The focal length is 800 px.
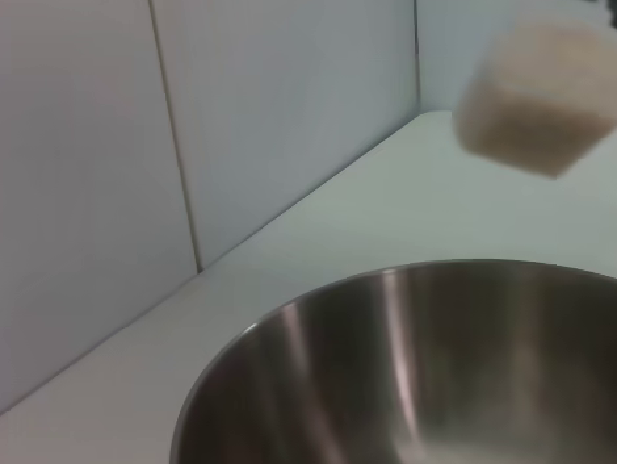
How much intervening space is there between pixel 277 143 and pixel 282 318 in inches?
12.19

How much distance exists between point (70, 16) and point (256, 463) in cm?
27.0

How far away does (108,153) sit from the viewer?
50.0 cm

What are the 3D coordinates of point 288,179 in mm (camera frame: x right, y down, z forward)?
(-17, -45, 679)

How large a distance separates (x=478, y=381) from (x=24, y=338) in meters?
0.260

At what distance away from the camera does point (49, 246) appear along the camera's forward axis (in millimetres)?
475

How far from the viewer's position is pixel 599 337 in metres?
0.369

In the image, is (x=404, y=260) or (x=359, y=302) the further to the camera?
(x=404, y=260)

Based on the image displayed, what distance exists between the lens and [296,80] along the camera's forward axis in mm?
662

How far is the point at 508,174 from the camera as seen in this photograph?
699 millimetres

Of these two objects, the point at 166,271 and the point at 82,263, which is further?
the point at 166,271

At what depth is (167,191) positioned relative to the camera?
552 mm

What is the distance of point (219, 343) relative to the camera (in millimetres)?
510

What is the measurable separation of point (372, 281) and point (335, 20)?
1.224 ft

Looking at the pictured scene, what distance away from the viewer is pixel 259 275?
58.3cm

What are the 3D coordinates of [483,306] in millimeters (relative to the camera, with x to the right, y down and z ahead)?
(87, 37, 393)

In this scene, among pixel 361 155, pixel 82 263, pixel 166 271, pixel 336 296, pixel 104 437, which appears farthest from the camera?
pixel 361 155
